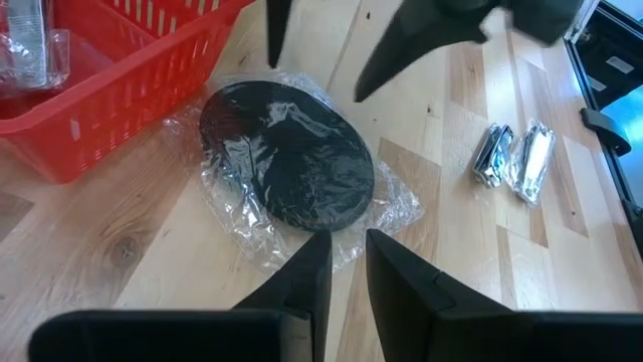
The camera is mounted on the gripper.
Quick check: fingertips to the red basket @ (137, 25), along the approach axis, how far?

The red basket: 9.6 cm.

Figure out the distance from the fingertips to the black disc.

My estimate: 7.4 cm.

Work out how far left or right the red basket is from the claw.

Close to 11.1 cm to the left.

